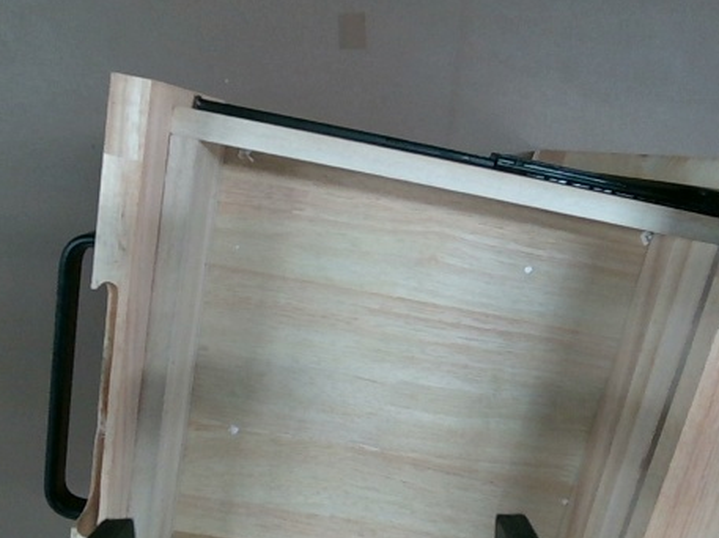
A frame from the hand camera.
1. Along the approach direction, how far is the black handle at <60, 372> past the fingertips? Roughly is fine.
Counting only the direction the gripper points, the black handle at <60, 372> is ahead of the jaw tips by 16 centimeters.
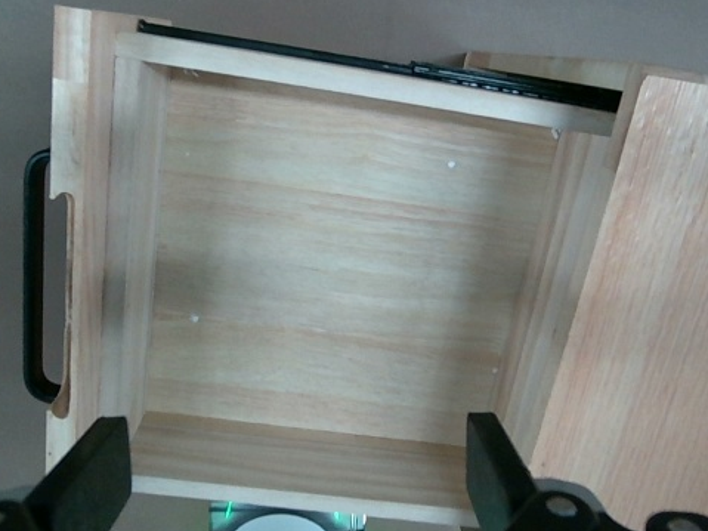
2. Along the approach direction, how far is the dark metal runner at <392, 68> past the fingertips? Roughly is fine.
Counting only the direction the gripper points, the dark metal runner at <392, 68> is ahead of the jaw tips by 18 centimeters.
